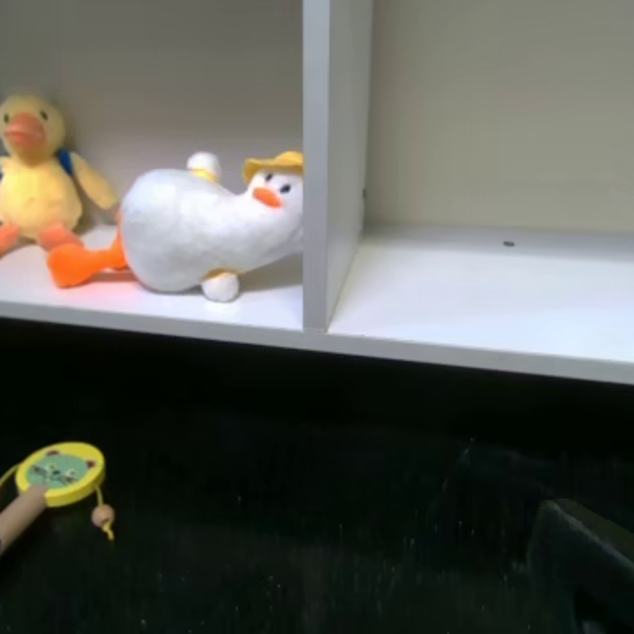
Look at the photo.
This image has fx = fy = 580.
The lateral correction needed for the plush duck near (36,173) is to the left.
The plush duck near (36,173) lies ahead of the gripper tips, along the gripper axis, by 37 cm.
